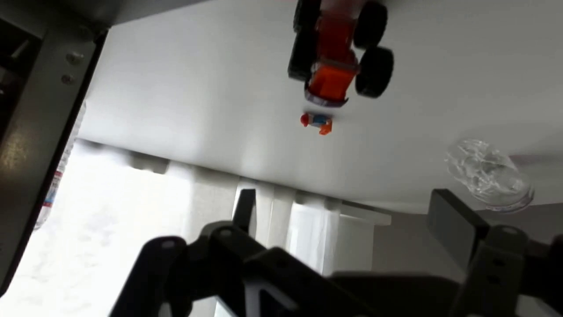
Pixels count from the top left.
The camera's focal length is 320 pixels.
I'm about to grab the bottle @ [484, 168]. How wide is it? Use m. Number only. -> 0.056
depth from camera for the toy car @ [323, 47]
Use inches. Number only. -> 6.7
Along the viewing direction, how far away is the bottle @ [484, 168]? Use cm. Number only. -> 33.7
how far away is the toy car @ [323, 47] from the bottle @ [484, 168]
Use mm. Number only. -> 261
